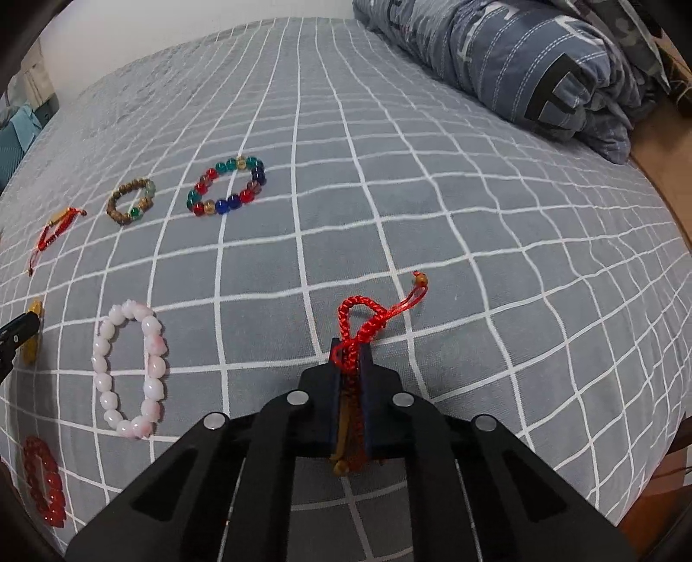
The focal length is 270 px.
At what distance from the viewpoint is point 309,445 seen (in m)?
0.06

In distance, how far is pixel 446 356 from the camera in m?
0.12

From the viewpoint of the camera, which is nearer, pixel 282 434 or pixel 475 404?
pixel 282 434

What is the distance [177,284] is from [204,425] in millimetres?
102

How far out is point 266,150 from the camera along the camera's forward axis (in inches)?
8.01

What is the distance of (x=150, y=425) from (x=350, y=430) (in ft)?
0.34

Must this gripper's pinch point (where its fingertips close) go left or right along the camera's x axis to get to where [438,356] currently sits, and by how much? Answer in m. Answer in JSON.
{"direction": "right", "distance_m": 0.041}

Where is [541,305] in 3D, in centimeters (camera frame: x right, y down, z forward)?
(11.7, 1.5, 13.6)

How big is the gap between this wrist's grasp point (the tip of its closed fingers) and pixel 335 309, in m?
0.03

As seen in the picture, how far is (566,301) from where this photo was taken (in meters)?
0.14

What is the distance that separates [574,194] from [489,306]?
19.6 centimetres

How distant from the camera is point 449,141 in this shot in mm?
218

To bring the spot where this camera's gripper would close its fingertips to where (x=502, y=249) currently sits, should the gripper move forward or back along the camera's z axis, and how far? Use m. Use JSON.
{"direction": "forward", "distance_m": 0.026}

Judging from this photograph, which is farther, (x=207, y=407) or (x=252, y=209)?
(x=252, y=209)

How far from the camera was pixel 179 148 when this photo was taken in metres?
0.21

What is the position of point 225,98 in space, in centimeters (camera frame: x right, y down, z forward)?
(-19.7, -28.1, 30.2)

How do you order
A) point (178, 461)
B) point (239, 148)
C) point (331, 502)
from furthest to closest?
point (239, 148) → point (331, 502) → point (178, 461)

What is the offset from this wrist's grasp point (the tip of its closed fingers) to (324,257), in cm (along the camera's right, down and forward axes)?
(-1.8, -5.0, 1.9)

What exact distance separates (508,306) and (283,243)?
0.450 feet

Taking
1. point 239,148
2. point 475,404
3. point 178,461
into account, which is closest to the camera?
point 178,461

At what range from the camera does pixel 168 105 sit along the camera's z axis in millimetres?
310

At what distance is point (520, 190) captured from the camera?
18.7cm

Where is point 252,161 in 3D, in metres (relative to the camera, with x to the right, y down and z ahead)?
(-0.081, -0.096, 0.186)

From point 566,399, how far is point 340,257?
16.2 cm

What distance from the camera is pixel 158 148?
217 mm

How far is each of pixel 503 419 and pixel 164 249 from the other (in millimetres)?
223

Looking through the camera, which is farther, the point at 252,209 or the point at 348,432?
the point at 252,209
